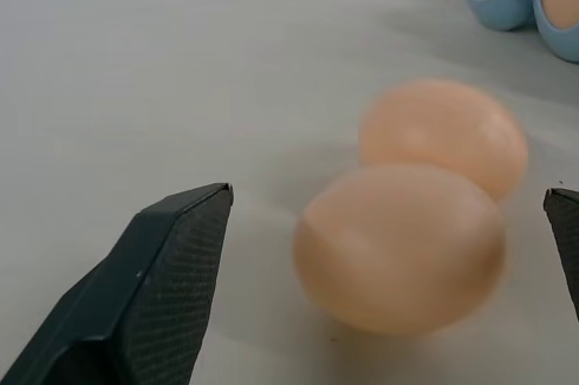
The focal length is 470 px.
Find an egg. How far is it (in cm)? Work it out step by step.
Position in the image: (398, 245)
Endpoints: (293, 249), (505, 249)
Span in the image = 505 - 293 = 212 px
Real span: about 4.8 cm
Depth = focal length * real span / span in the image = 470 * 4.8 / 212 = 10.6 cm
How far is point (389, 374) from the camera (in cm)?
10.5
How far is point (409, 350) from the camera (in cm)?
10.8
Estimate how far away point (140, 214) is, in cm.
7.7
